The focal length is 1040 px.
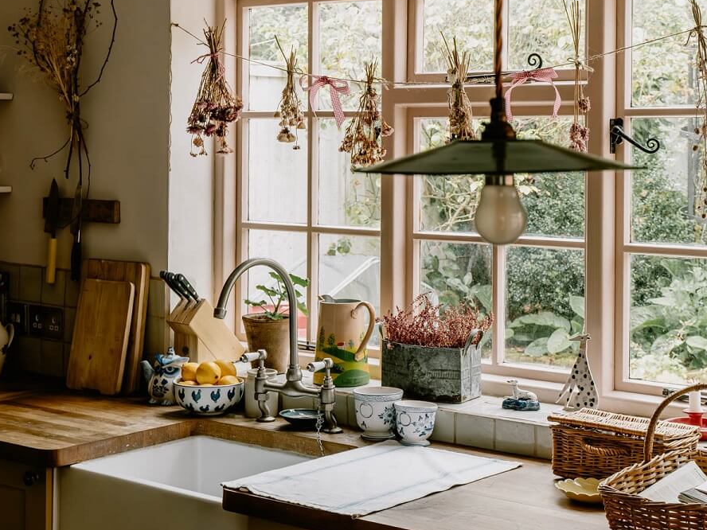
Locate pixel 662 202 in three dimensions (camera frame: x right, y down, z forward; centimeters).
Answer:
(82, -17, 277)

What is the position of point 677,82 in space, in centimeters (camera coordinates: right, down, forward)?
(85, -48, 273)

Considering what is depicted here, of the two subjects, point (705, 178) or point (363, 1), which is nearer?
point (705, 178)

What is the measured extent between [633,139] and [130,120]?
165 cm

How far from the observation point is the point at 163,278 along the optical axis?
327 centimetres

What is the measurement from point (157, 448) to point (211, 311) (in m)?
0.53

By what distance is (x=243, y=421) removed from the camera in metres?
3.08

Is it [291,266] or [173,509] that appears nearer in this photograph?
[173,509]

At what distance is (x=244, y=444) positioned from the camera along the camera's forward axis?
303 centimetres

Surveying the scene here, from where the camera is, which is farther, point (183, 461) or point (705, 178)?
point (183, 461)

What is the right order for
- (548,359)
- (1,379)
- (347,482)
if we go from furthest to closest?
(1,379) > (548,359) > (347,482)

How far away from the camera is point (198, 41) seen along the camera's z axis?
3.40 m

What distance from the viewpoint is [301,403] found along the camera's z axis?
3.16 m

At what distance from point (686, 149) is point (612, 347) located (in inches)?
22.5

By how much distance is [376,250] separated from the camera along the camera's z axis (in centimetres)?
326

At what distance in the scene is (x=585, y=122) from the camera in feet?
9.06

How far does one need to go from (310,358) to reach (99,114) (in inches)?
43.4

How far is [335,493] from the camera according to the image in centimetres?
237

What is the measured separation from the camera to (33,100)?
12.2 feet

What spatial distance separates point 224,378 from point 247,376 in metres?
0.08

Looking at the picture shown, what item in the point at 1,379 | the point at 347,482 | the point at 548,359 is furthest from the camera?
the point at 1,379

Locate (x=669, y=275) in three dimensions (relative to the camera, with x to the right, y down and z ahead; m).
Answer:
(0.84, 0.03, 2.76)

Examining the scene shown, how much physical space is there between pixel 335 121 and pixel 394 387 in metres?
0.87
